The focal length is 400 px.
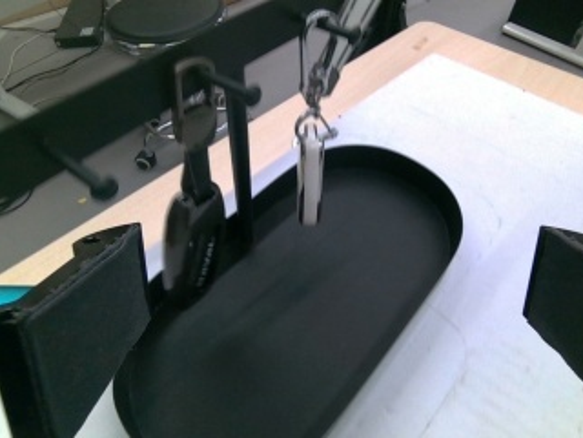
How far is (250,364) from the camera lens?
0.271m

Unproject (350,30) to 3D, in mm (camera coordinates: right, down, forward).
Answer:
(27, -87, 182)

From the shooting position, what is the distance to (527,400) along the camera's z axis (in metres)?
0.254

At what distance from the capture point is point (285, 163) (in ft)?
1.301

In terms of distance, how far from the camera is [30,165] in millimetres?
140

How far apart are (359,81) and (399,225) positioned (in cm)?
24.9

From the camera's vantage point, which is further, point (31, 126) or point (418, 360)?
point (418, 360)

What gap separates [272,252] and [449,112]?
270mm

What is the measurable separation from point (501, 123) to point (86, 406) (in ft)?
1.545

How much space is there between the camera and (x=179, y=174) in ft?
1.358

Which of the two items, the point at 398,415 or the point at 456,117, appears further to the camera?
the point at 456,117

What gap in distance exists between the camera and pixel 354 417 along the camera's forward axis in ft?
0.818

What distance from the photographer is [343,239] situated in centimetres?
33.5

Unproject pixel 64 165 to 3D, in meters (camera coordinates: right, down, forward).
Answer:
(-0.075, -0.018, 0.131)

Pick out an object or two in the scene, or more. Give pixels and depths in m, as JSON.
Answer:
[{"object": "white tag", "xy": [308, 179], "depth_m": 0.253}, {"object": "black fob", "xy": [192, 241], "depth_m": 0.224}, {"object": "tray", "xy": [348, 302], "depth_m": 0.299}]

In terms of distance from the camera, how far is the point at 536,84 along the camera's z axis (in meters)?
0.510

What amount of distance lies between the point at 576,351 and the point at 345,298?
0.224m

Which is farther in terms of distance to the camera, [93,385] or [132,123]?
[132,123]
